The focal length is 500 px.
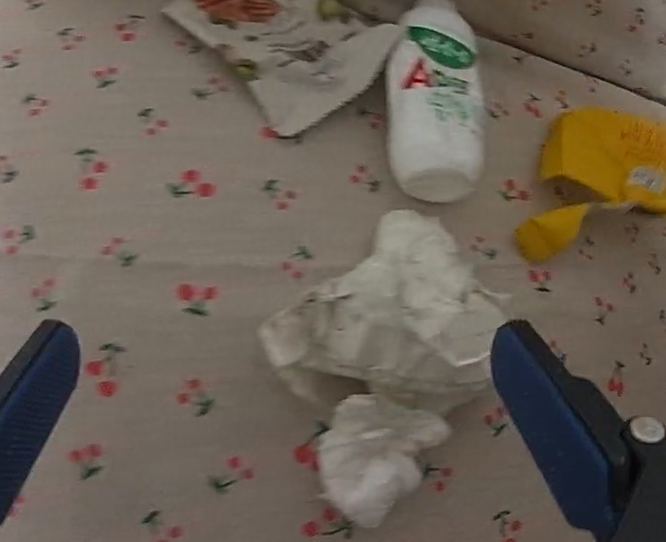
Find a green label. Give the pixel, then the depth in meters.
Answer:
(440, 46), 0.217 meters

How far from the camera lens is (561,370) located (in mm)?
90

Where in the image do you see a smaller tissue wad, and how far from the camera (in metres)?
(374,460), 0.156 metres

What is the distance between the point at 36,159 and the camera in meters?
0.172

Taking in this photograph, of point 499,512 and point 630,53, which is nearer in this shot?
point 499,512

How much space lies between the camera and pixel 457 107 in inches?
8.21

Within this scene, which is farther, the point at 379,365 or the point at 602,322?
the point at 602,322

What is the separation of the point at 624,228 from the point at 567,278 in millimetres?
64

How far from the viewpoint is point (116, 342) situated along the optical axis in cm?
16.2

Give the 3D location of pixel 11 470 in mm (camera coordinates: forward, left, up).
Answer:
(70, 55, -38)

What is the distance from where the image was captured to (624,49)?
261 mm

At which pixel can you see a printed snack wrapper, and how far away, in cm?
(280, 41), 21.7 cm

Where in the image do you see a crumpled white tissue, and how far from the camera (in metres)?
[386,317], 0.149 metres

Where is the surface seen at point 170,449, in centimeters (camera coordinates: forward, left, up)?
(15.6, 5.3, -6.2)

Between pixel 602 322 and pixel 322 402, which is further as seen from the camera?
pixel 602 322

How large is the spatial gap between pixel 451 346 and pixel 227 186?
0.107 m

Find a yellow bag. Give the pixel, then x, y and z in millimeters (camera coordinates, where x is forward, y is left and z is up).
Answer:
(606, 162), at (238, -150, 52)

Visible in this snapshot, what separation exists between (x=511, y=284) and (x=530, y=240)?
0.023 metres

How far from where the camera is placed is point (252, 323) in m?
0.179

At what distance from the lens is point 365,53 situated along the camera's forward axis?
0.216 meters

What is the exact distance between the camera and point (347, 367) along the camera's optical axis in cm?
16.1

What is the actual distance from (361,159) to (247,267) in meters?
0.072
